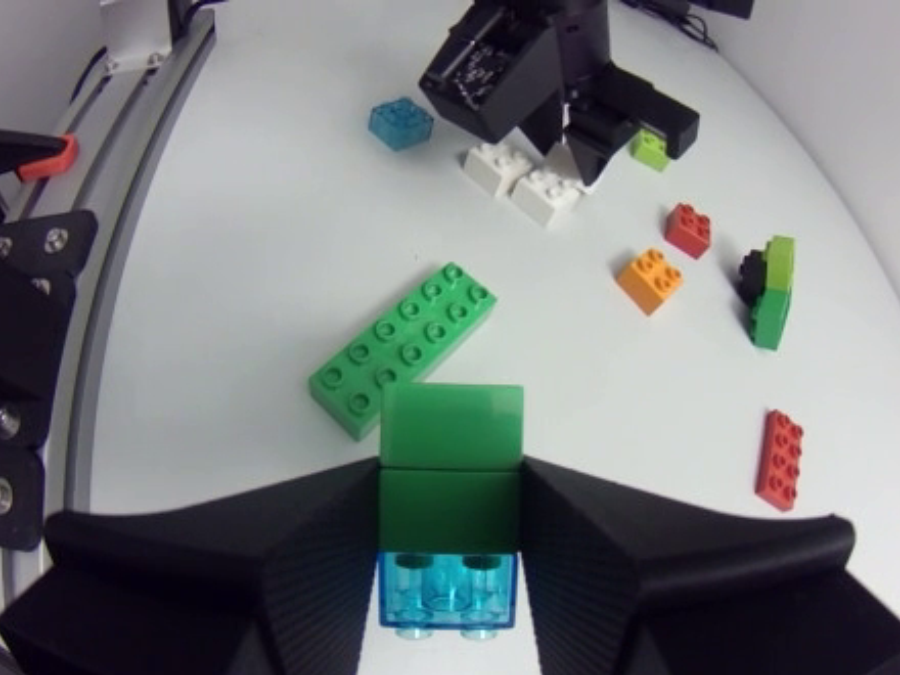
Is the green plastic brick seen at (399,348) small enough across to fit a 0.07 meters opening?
yes
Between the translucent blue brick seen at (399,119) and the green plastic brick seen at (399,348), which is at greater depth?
the translucent blue brick
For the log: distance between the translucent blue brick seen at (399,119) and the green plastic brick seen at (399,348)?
17.1 centimeters
